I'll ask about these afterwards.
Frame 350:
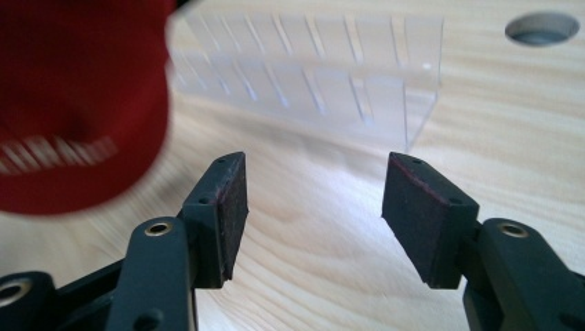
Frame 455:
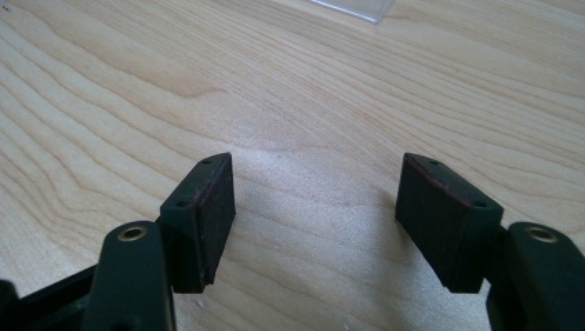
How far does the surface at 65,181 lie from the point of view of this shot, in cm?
11.5
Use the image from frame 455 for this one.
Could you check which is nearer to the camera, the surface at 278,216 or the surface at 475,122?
surface at 278,216
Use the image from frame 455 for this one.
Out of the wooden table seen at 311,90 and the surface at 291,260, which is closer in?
surface at 291,260
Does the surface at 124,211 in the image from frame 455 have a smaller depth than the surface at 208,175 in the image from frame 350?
No.
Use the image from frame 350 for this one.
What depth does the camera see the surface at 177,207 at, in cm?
26.6
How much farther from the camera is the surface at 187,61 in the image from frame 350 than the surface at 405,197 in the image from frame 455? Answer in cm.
20.9
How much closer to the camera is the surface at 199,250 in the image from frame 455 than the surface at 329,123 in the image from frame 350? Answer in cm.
18.3
